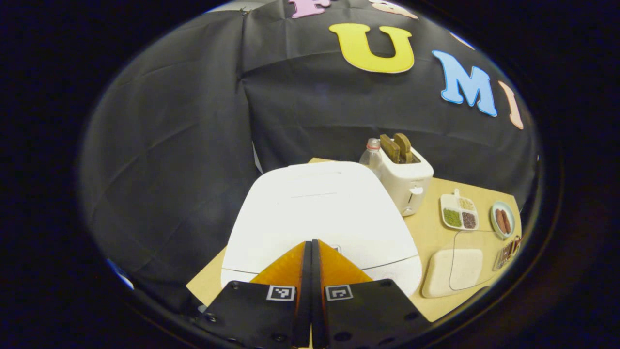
Question: which is deeper the point at (216, 142) or the point at (223, 257)
Answer: The point at (216, 142)

Question: At what distance from the camera does the point at (188, 211) appear?
Answer: 56.1cm

Question: how far is the point at (379, 274) from the point at (188, 211) in real life
Answer: 80.6cm

